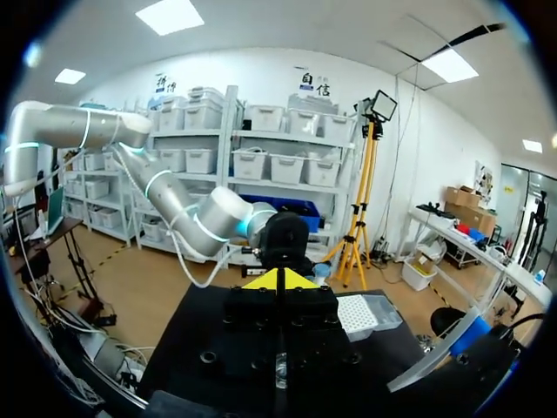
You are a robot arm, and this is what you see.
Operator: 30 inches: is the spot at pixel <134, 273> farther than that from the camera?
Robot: yes
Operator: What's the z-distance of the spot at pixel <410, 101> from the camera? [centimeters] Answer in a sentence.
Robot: The camera is separated from the spot at pixel <410, 101> by 185.6 centimeters.
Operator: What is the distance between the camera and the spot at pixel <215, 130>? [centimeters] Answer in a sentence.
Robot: The camera is separated from the spot at pixel <215, 130> by 146.2 centimeters.
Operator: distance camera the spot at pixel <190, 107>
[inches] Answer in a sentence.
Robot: The spot at pixel <190, 107> lies at roughly 54.9 inches from the camera.
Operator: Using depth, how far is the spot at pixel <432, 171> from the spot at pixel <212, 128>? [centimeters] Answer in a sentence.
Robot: In the real scene, the spot at pixel <432, 171> and the spot at pixel <212, 128> are separated by 306.4 centimeters, point to point.
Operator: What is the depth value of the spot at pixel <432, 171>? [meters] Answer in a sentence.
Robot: The camera is separated from the spot at pixel <432, 171> by 2.117 meters.
